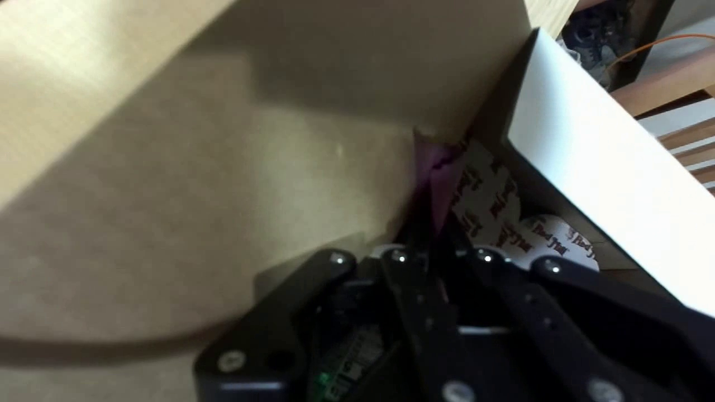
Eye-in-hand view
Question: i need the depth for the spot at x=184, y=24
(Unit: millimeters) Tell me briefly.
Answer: The spot at x=184, y=24 lies at roughly 320mm from the camera.

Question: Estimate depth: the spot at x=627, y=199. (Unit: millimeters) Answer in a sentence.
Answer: From where the picture was taken, the spot at x=627, y=199 is about 197mm away.

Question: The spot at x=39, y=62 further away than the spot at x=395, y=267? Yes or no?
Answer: Yes

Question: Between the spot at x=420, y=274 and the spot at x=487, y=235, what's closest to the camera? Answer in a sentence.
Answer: Between the spot at x=487, y=235 and the spot at x=420, y=274, the nearer to the camera turns out to be the spot at x=420, y=274.

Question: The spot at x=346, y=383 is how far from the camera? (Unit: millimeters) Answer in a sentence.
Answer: Seen from the camera, the spot at x=346, y=383 lies at a depth of 114mm.

